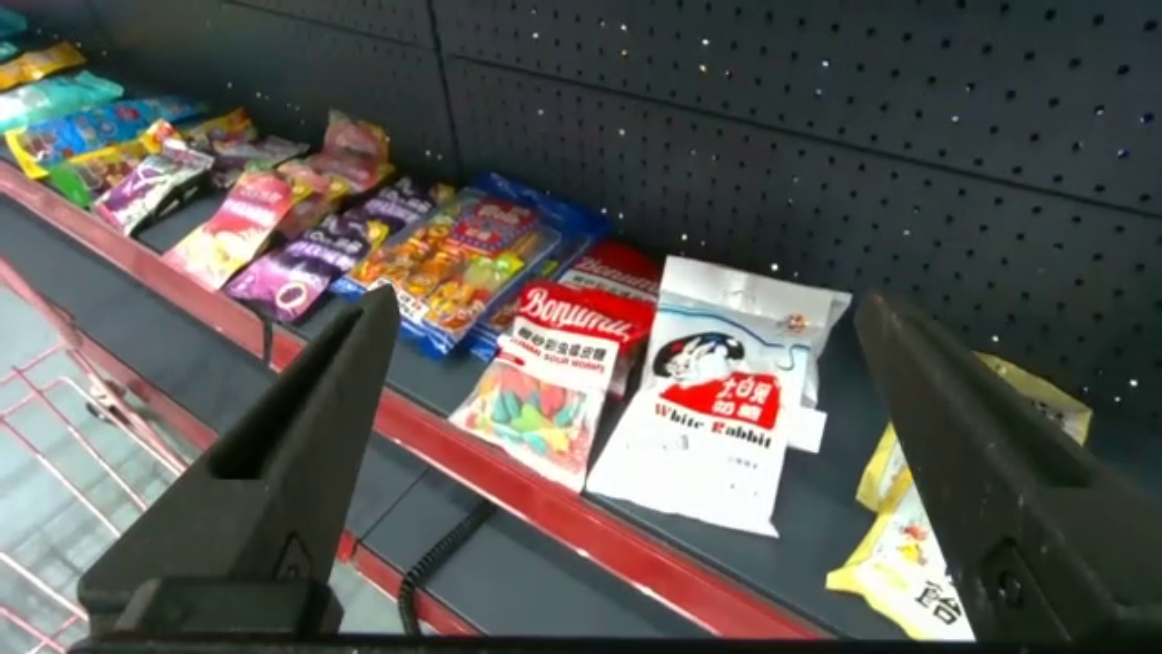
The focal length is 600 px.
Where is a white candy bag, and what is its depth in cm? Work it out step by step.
Position in the image: (719, 409)
Edges: (642, 374), (824, 420)
Apparent size = sqrt((824 - 642)^2 + (420 - 374)^2) = 188 px
Actual size ≈ 14.0 cm
Depth = focal length * actual size / apparent size = 600 * 14.0 / 188 = 44.7 cm
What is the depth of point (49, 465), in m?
1.026
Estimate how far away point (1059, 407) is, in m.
0.468
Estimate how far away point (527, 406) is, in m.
0.471
